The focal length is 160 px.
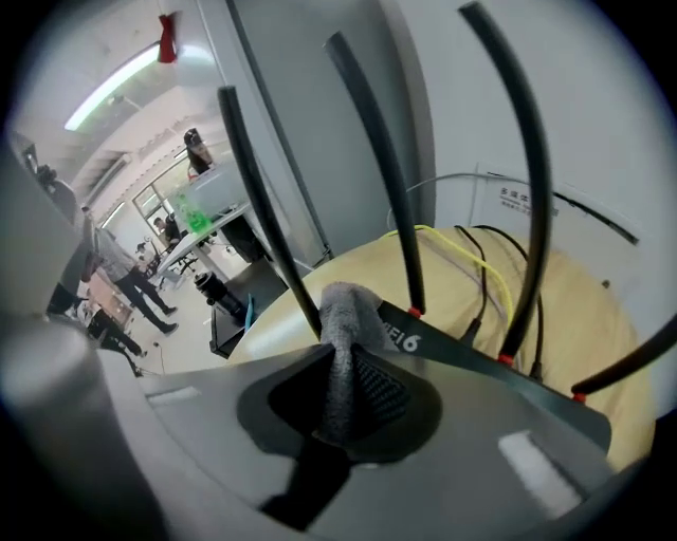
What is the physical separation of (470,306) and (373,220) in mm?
331

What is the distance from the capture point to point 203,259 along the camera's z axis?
2.833 feet

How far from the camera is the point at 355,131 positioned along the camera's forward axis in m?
0.282

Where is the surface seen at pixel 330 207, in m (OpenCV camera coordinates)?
(-0.018, -0.125, 0.314)

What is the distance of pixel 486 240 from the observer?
0.660 ft

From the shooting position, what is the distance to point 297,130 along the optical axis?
211 millimetres

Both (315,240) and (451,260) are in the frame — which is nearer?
(451,260)

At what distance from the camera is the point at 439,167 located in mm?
278

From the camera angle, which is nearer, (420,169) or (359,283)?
(359,283)

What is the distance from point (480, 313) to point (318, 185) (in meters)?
0.309

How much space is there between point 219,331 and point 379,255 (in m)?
0.673

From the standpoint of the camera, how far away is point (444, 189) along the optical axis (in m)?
0.298

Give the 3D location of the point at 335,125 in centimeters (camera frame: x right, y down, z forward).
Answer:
(-0.7, -27.9, 24.9)

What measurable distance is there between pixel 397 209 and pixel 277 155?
22.2cm

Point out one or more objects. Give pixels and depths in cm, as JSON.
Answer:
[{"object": "grey cloth", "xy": [344, 317], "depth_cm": 11.2}, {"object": "antenna", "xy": [270, 211], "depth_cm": 7.8}]

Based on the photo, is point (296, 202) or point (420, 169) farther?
point (420, 169)

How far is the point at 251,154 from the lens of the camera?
2.40 inches

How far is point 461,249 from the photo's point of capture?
178 mm
